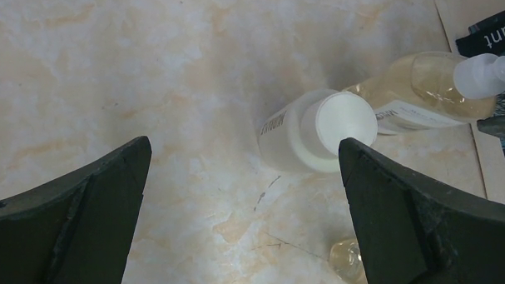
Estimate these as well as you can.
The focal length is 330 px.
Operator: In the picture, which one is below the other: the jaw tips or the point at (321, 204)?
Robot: The point at (321, 204).
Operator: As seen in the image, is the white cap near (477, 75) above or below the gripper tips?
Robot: Above.
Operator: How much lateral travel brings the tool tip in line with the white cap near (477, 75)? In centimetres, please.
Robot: Right: 16.0 centimetres.
